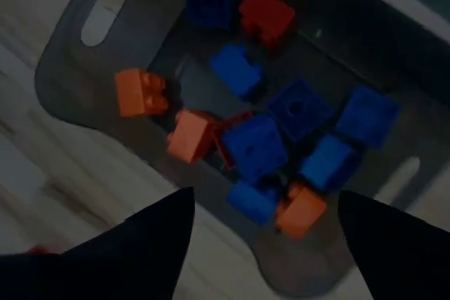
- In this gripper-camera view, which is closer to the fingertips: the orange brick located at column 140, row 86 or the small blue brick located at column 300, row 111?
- The small blue brick.
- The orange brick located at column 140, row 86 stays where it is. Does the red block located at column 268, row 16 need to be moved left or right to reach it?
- Left.
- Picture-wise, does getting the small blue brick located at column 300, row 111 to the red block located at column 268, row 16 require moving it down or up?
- Up.
